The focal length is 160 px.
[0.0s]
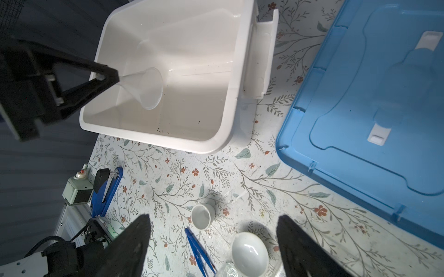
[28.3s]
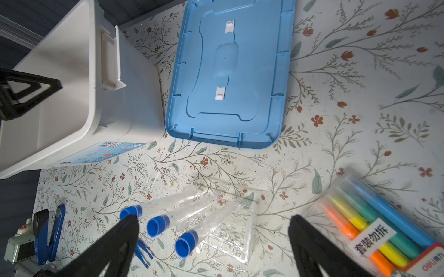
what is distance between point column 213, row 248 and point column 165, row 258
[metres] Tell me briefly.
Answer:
Estimated: 0.116 meters.
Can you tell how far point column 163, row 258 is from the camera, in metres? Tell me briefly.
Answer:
Estimated at 0.324 meters.
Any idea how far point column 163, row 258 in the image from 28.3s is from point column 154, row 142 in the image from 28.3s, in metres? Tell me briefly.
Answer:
Around 0.236 meters, point to point.
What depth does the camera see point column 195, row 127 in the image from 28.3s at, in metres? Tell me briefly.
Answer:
0.332 meters, roughly.
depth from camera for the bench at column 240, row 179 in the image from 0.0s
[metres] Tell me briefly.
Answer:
0.312 meters.
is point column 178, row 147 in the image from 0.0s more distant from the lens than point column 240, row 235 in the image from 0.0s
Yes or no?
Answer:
No.
